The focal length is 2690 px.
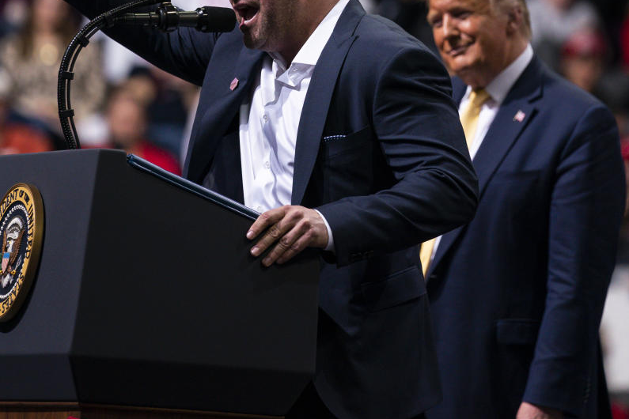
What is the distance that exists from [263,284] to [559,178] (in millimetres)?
2128

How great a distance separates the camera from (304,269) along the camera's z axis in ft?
15.2

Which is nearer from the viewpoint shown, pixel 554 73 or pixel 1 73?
pixel 554 73

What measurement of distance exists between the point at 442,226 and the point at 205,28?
616 millimetres

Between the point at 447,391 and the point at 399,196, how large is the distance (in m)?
1.71

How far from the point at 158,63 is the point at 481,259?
93 centimetres

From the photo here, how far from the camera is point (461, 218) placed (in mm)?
4911

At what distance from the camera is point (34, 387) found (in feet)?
14.2

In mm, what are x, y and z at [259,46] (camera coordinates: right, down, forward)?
(-107, -322, 5296)

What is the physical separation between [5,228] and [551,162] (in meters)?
2.24

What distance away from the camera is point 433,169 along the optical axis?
4873mm

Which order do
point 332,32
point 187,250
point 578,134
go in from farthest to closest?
point 578,134, point 332,32, point 187,250

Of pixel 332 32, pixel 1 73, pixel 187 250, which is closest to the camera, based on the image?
pixel 187 250

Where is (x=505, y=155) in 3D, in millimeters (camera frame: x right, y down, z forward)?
(471, -133, 6629)

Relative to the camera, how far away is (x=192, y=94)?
15.1 m

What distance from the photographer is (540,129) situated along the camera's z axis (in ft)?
21.8

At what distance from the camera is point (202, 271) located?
4417 mm

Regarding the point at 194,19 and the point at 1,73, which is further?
the point at 1,73

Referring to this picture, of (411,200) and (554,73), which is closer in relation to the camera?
(411,200)

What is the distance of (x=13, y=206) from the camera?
15.0ft

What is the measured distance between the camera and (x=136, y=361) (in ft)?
13.9

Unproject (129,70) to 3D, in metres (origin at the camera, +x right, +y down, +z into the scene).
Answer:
(-1.06, -0.79, 15.37)

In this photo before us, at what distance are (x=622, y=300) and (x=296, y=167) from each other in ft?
30.6
